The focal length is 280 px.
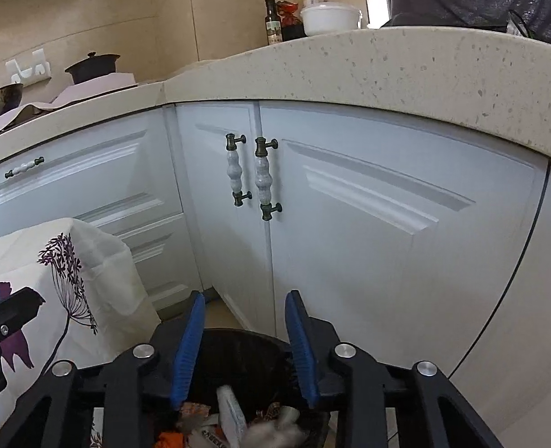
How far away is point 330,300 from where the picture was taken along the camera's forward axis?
0.36m

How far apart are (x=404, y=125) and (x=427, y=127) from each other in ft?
0.07

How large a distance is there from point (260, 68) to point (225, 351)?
0.38 m

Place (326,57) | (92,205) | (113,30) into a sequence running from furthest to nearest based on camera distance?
(113,30) → (92,205) → (326,57)

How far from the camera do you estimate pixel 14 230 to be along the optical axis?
47.5cm

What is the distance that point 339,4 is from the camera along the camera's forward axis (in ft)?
1.86

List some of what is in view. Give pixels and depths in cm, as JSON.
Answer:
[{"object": "small orange scrap", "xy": [170, 443], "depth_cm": 28.7}, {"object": "blurry white crumpled paper wad", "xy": [275, 435], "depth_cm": 28.0}]

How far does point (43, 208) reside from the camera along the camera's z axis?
51.5cm

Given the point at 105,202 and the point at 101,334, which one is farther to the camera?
the point at 105,202

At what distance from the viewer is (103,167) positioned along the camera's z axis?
23.08 inches

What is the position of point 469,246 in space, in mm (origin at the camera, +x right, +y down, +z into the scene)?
(153, 16, 177)

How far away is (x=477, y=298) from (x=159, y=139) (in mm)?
720

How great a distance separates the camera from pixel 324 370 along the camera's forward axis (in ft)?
0.24

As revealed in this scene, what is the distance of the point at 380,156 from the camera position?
0.733 feet

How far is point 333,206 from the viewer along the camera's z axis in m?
0.30

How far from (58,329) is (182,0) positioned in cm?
90.7

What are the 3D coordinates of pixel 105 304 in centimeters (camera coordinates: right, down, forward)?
(-28.7, 13.7, 39.3)

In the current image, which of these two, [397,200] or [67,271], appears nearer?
[397,200]
